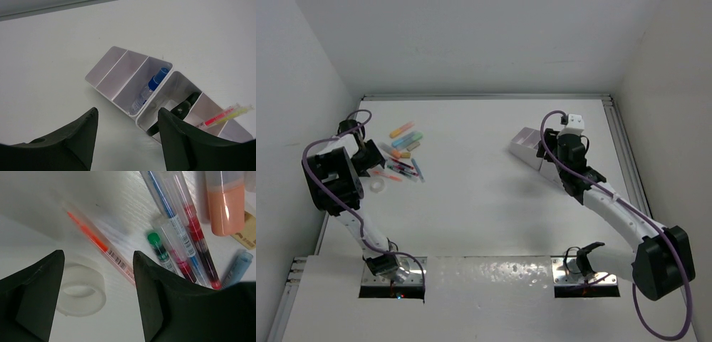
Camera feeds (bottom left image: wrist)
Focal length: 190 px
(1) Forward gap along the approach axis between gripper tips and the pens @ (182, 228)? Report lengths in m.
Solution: 0.015 meters.
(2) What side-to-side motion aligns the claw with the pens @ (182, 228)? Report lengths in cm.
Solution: 6.8 centimeters to the right.
